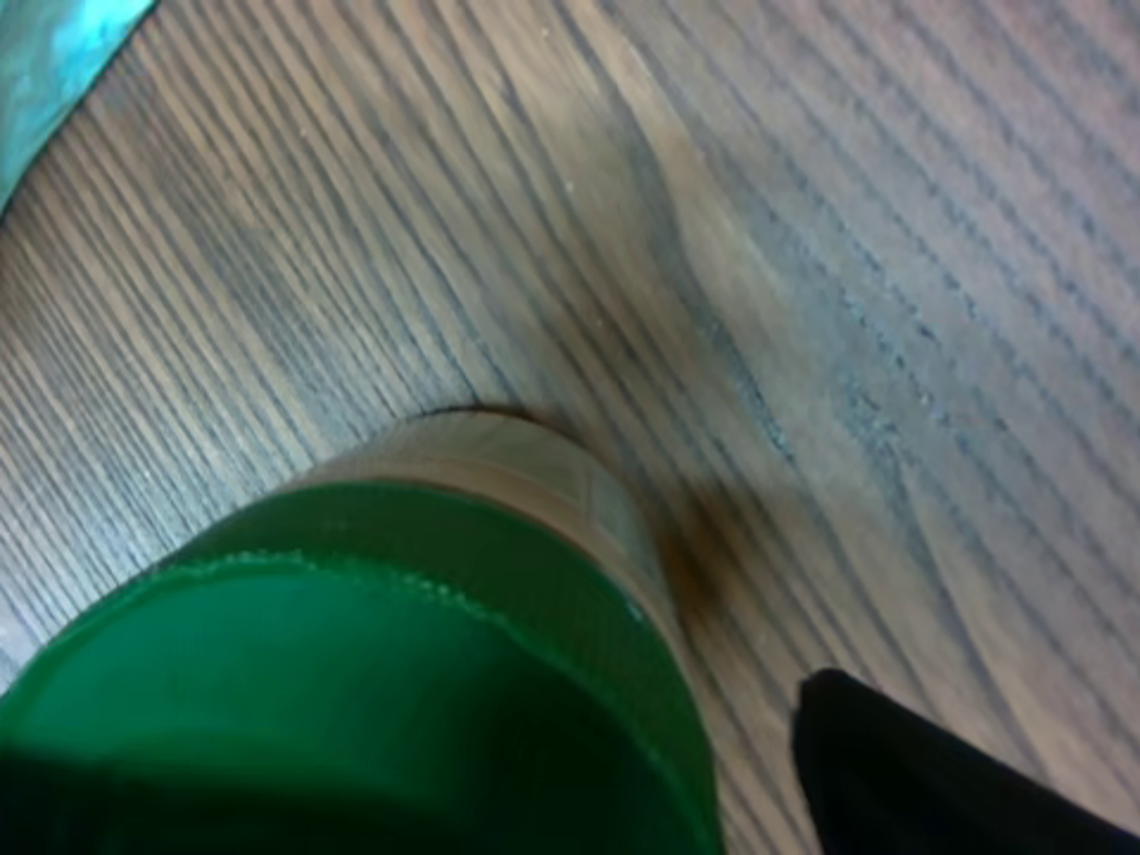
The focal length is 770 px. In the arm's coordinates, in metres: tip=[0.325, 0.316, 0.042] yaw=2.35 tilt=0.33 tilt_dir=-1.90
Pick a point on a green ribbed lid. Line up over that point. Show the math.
Green ribbed lid: at (374, 680)
Where the gripper would land: (498, 578)
Error right in the image ≈ 0.000 m
Error up in the image ≈ 0.021 m, after correcting for the viewing angle (in raw pixels, the point is below the landing spot)
Image right, in the arm's axes = (cos(yaw), sin(yaw)) = (cos(2.35), sin(2.35)) = (-0.703, 0.711)
Image up, in the arm's axes = (-sin(yaw), cos(yaw)) = (-0.711, -0.703)
Move = error right × image right + error up × image up = 0.000 × (-0.703, 0.711) + 0.021 × (-0.711, -0.703) = (-0.015, -0.015) m
Target = tip + move = (0.325, 0.316) + (-0.015, -0.015) = (0.310, 0.301) m
Distance to move = √((-0.015)² + (-0.015)²) = 0.021 m
Already lined up (within 0.02 m)? 0.021 ≥ 0.02, so no
